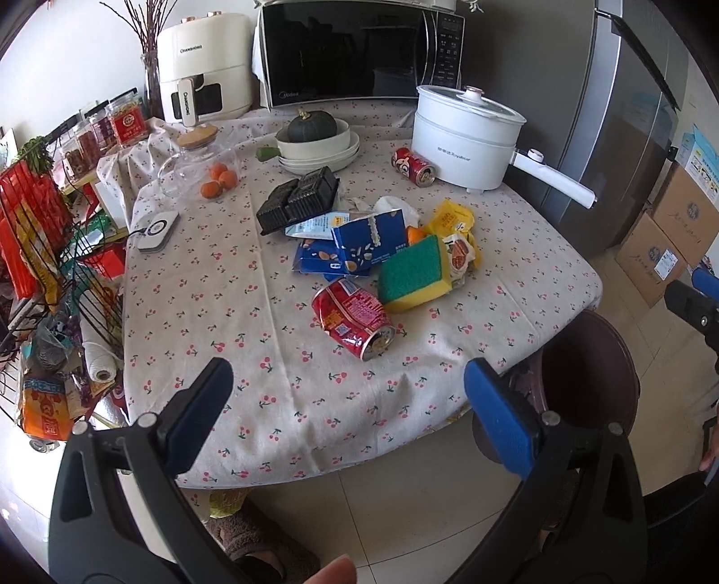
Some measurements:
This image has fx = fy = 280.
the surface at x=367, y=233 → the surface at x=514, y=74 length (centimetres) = 66.9
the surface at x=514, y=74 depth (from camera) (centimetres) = 47.3
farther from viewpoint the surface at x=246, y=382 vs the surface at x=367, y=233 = surface at x=367, y=233
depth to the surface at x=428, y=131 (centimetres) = 45.4
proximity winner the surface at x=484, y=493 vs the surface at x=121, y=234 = surface at x=484, y=493
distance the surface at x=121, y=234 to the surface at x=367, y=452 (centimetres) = 84.2
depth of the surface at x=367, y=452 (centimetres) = 27.1
